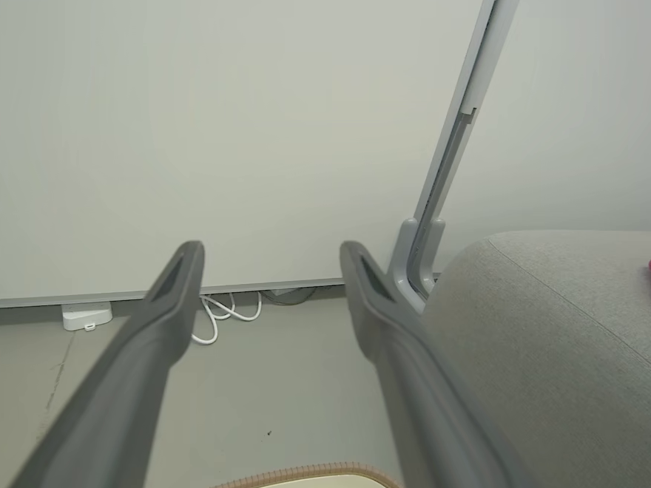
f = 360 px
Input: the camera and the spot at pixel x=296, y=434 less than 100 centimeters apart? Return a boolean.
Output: true
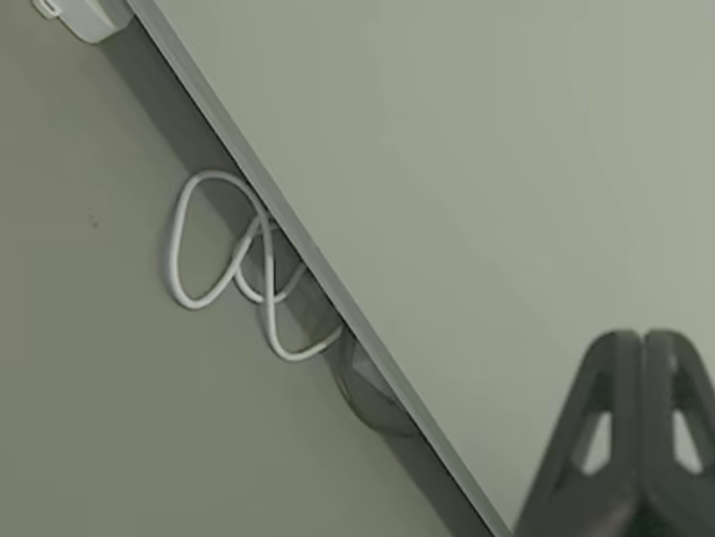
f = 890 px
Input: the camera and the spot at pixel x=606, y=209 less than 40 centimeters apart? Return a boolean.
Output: false
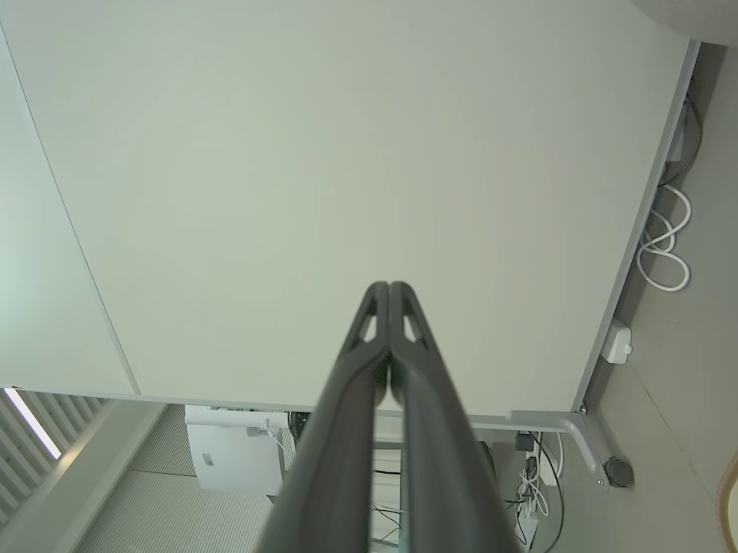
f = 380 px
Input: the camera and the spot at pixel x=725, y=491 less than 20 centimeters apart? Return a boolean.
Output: false
